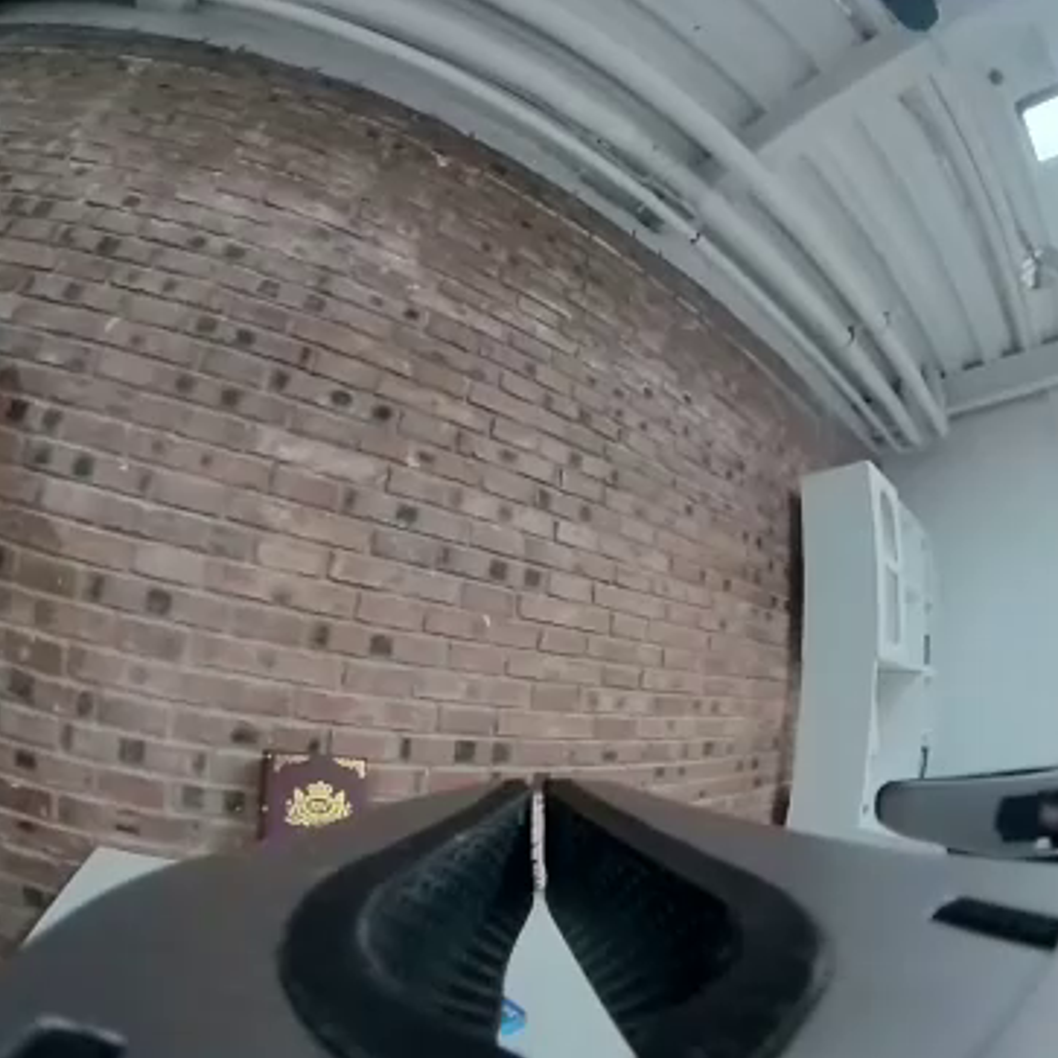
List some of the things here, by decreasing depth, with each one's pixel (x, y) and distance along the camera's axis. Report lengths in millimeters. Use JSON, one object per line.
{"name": "white cabinet", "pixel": [870, 569], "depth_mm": 1177}
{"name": "dark red passport", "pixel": [298, 791], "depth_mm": 564}

